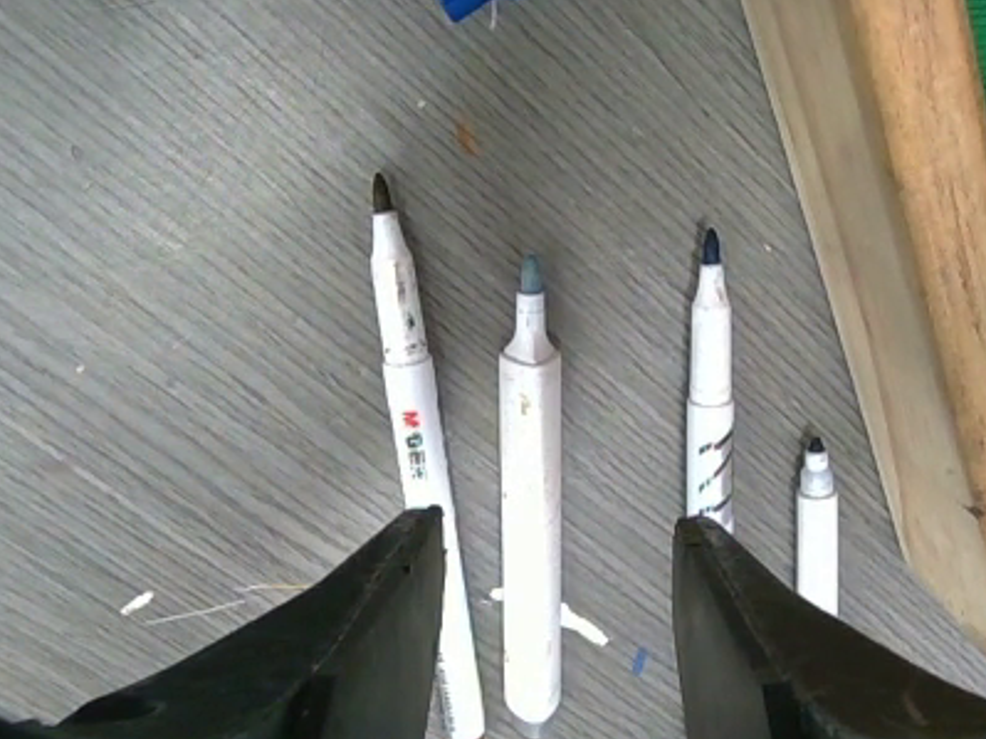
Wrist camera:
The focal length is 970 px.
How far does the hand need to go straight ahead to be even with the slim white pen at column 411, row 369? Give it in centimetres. 4.8 centimetres from the fingertips.
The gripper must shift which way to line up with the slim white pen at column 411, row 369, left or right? Left.
